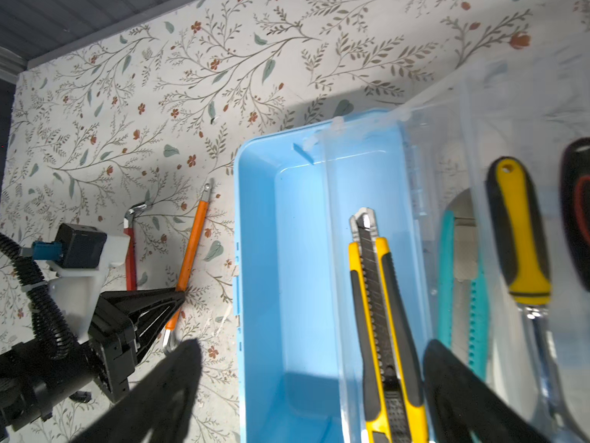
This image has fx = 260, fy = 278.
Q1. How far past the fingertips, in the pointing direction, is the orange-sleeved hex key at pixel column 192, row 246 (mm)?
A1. 216 mm.

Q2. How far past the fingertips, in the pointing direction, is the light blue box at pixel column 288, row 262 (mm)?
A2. 172 mm.

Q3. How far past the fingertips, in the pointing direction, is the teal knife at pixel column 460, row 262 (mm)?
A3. 65 mm.

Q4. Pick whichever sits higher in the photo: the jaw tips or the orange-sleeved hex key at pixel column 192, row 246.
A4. The orange-sleeved hex key at pixel column 192, row 246.

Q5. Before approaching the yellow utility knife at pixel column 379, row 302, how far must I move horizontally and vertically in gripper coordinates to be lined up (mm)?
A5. Right by 48 mm / down by 45 mm.

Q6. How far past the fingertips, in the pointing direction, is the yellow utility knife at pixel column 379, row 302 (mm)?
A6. 67 mm.

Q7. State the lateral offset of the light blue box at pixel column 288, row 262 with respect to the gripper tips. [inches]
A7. Left by 0.9 in.

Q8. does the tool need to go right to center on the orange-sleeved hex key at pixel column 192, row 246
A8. No.

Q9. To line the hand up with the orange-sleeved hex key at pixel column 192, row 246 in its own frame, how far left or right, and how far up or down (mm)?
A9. Left by 150 mm / down by 104 mm.

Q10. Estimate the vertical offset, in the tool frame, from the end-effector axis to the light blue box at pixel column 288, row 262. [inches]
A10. Down by 3.7 in.

